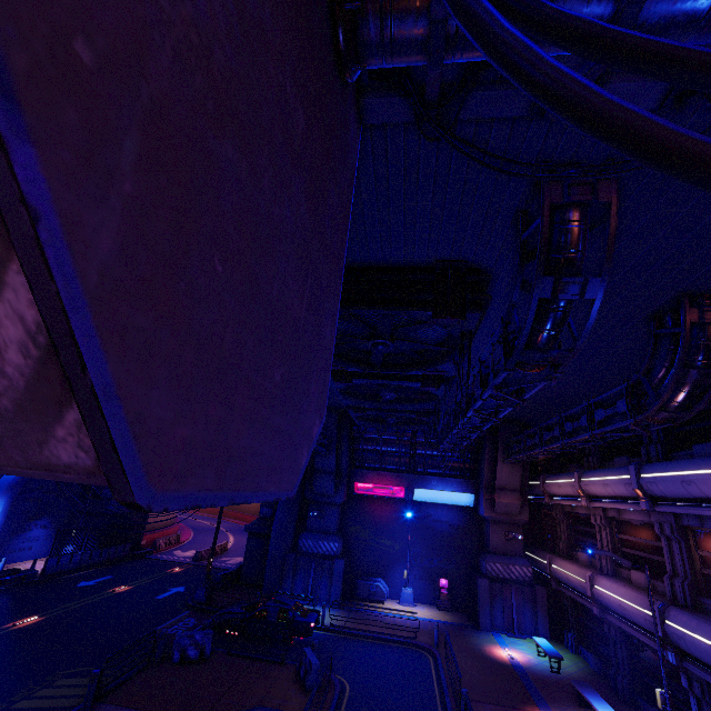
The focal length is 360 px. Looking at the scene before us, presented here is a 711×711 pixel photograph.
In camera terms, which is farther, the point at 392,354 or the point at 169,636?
the point at 169,636

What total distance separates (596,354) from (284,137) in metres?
13.9

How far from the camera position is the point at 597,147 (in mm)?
5438

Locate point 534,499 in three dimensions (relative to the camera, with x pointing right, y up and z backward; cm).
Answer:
(1279, -1026, -2534)

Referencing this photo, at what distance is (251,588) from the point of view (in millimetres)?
25438

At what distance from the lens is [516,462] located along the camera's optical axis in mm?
23250

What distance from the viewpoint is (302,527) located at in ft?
90.0

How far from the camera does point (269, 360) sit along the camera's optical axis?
6.93 ft

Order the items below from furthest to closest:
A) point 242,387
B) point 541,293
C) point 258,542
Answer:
point 258,542 → point 541,293 → point 242,387

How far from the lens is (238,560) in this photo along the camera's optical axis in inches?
1345

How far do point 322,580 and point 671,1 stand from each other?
92.0 feet

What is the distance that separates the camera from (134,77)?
3.37ft

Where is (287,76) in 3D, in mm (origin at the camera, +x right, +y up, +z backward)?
(-420, 1716, -2184)

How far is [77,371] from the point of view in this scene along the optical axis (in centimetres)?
93

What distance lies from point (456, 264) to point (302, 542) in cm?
2366

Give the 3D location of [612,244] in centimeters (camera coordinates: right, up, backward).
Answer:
(398, 171, -550)

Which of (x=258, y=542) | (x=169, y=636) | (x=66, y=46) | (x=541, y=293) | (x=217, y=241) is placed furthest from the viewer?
(x=258, y=542)

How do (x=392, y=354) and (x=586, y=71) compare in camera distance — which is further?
(x=392, y=354)

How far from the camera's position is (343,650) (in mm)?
17734

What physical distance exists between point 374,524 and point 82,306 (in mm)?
30381

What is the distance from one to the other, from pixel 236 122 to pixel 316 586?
27630 mm

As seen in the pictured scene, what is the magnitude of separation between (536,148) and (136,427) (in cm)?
663

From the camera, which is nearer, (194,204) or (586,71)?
(194,204)
